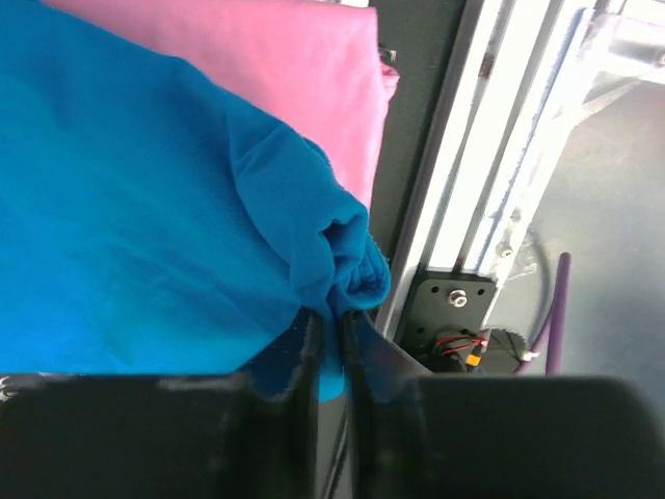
the spot at column 264, row 133 depth value ... 15.1 centimeters
the spot at column 604, row 191 depth value ... 30.5 centimeters
the spot at column 532, row 219 depth value ... 30.5 centimeters
the spot at column 460, row 391 depth value ... 3.3 centimeters
the spot at column 217, row 180 depth value ... 16.9 centimeters
